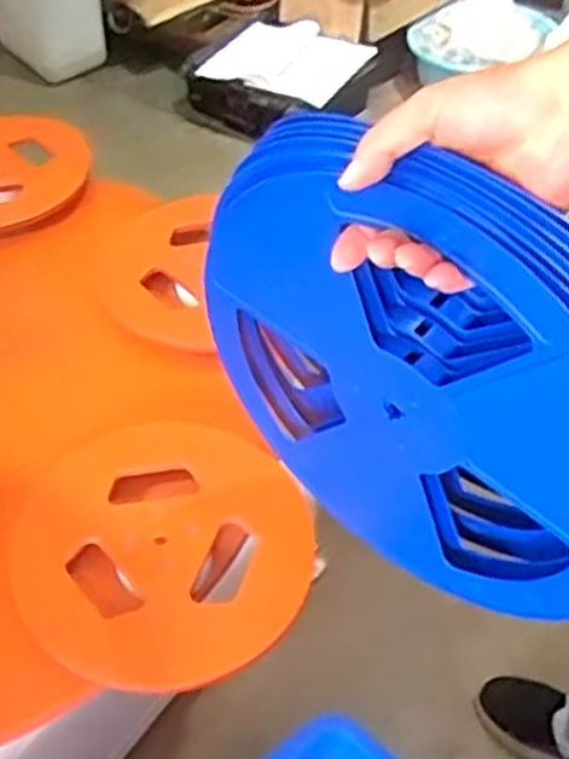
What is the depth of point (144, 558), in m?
0.781
